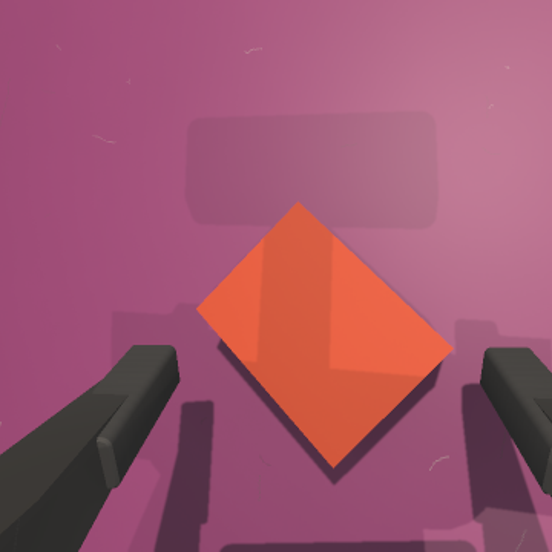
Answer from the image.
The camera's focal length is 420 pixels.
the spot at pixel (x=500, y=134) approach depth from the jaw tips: 5cm
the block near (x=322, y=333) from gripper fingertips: 1cm
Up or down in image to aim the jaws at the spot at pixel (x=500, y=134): up
